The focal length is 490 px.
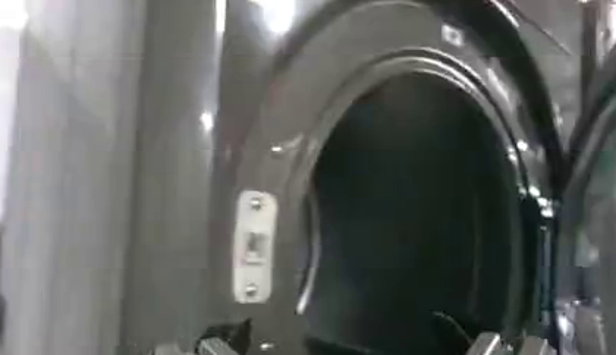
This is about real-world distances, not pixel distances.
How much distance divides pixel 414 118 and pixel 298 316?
0.275 metres

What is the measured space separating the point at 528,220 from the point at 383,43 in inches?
13.18

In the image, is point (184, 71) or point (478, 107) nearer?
point (184, 71)

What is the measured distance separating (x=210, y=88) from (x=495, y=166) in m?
0.414

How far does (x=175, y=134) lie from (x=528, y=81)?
0.484 meters

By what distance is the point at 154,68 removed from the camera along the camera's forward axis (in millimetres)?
350

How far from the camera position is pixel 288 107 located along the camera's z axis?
1.303 feet

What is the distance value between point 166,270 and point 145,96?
0.122 metres

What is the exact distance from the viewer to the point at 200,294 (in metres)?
0.330

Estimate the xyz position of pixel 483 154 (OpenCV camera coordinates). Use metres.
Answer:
(0.223, -0.028, 0.612)

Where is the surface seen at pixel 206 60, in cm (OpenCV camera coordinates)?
(-7.2, -8.2, 35.2)

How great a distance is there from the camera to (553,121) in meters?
0.660

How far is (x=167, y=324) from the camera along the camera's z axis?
1.058 feet

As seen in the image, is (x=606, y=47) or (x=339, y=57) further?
(x=606, y=47)

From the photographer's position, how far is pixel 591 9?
78.2 centimetres

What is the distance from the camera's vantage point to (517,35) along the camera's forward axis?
61.1 cm

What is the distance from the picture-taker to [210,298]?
0.338 meters

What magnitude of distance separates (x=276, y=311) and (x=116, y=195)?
14.8 cm

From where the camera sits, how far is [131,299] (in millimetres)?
323

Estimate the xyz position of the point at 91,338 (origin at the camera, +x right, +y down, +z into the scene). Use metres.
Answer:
(-0.160, 0.119, 0.355)

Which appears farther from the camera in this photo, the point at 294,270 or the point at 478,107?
the point at 478,107
